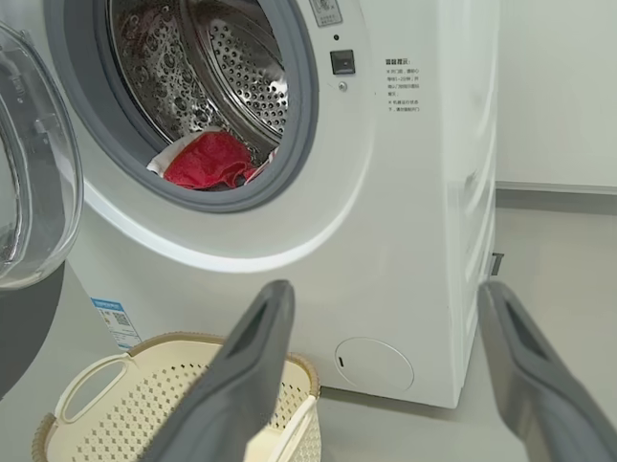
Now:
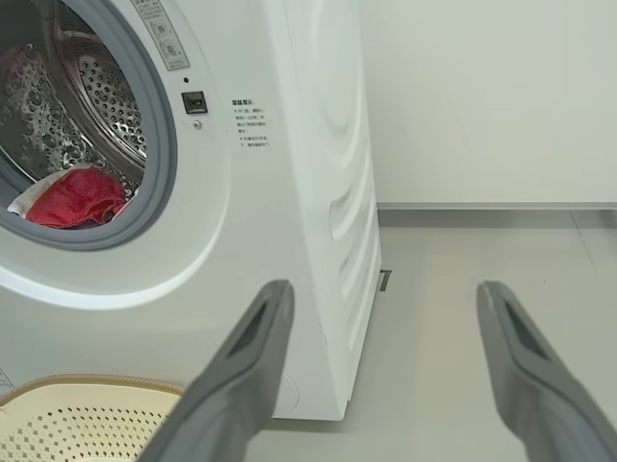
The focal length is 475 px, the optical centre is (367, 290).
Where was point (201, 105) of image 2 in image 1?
[349, 65]
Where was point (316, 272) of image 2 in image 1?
[448, 249]
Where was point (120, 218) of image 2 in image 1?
[253, 182]
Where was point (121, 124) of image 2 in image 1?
[245, 90]
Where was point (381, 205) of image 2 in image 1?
[500, 184]
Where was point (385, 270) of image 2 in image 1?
[496, 253]
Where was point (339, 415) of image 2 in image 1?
[452, 402]
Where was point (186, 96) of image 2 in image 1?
[334, 55]
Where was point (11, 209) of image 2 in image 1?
[150, 167]
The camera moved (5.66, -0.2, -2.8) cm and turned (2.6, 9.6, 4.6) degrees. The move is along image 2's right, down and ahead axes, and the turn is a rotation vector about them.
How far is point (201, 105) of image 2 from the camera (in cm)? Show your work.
Match in image 1: (349, 65)
Lens distortion: small
Without the rotation = (349, 65) rotated by (-2.6, -9.6, -4.6) degrees = (252, 91)
Parallax in x = 252 - 201 = 51 px
Pixels from centre = 252 - 367 = -115 px
Depth = (focal length · move right - pixels from centre · move ahead) / parallax = (475 · 5.66 - (-115) · (-2.8)) / 51 = (2688.5 - 322) / 51 = 2366.5 / 51 = 46.4 cm
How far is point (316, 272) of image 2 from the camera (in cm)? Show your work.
Match in image 1: (448, 249)
Lens distortion: small
Without the rotation = (448, 249) rotated by (-2.6, -9.6, -4.6) degrees = (365, 268)
Parallax in x = 365 - 316 = 49 px
Pixels from centre = 365 - 367 = -2 px
Depth = (focal length · move right - pixels from centre · move ahead) / parallax = (475 · 5.66 - (-2) · (-2.8)) / 49 = (2688.5 - 5.6) / 49 = 2682.9 / 49 = 54.8 cm
